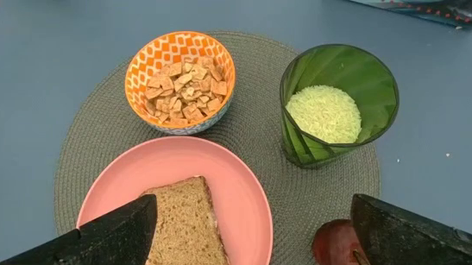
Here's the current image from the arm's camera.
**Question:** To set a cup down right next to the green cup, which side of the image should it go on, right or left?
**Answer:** right

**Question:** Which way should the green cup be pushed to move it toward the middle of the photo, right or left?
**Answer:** left

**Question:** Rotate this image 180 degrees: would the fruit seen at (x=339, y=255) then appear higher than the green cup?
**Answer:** yes

